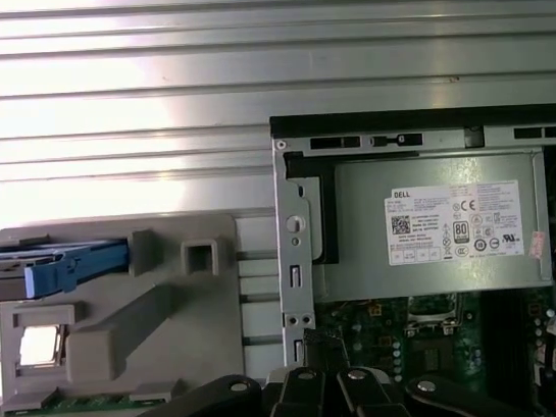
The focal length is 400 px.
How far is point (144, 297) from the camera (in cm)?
32.2
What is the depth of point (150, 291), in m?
0.342
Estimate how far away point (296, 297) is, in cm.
20.6
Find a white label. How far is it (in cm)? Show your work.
Position in the image: (457, 222)
Edge pixels: (387, 227), (520, 217)
Size in the image = sqrt((520 - 387)^2 + (227 - 217)^2) = 133 px
Real size ≈ 7.6 cm
Depth = focal length * real size / size in the image = 400 * 7.6 / 133 = 22.9 cm
